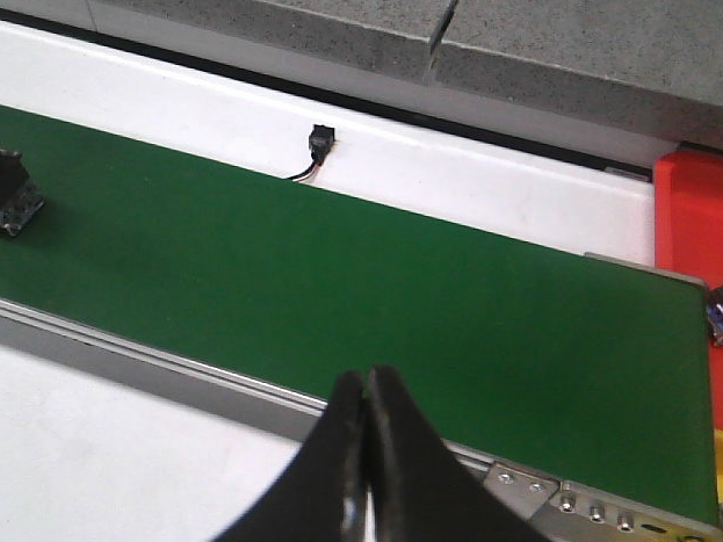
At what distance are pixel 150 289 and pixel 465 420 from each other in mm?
197

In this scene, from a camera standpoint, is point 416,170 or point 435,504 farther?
point 416,170

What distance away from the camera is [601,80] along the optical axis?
0.450m

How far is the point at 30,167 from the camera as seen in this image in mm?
399

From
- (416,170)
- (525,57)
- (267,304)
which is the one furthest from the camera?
(416,170)

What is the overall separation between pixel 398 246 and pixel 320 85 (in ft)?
0.869

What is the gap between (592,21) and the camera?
0.500 m

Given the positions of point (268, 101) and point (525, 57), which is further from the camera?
point (268, 101)

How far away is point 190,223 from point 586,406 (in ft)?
0.863

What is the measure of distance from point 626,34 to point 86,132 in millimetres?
446

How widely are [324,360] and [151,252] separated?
0.132 m

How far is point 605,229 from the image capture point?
479 mm

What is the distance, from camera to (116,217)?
1.231 ft

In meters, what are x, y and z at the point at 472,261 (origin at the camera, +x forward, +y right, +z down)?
(0.366, 0.071, -0.006)

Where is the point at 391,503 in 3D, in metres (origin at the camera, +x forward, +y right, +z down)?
(0.071, 0.004, 0.029)

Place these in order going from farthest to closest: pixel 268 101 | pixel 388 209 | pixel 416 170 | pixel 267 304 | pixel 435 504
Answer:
pixel 268 101 > pixel 416 170 > pixel 388 209 > pixel 267 304 > pixel 435 504

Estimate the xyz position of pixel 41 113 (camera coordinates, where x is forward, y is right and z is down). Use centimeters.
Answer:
(53.8, -30.0, -14.8)

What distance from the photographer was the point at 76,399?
0.374 meters

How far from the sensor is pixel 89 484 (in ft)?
1.124

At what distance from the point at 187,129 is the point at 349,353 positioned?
1.034 feet

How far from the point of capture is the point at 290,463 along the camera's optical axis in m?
0.078

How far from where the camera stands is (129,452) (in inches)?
13.98

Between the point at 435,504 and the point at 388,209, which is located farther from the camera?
the point at 388,209
